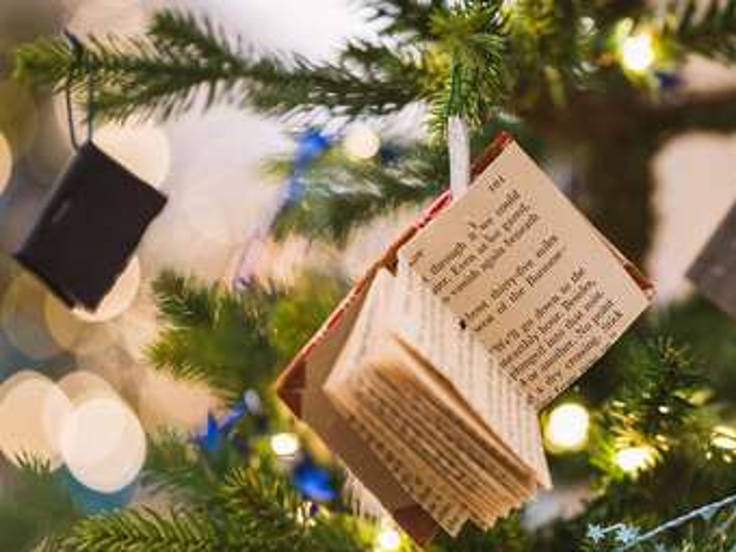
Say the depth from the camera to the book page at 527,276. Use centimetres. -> 46.3 cm
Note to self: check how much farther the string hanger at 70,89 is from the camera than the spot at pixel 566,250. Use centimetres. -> 8.9 cm
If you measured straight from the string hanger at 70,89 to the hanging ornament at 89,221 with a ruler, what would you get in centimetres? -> 4.2 cm
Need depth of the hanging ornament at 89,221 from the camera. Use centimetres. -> 54.3 cm
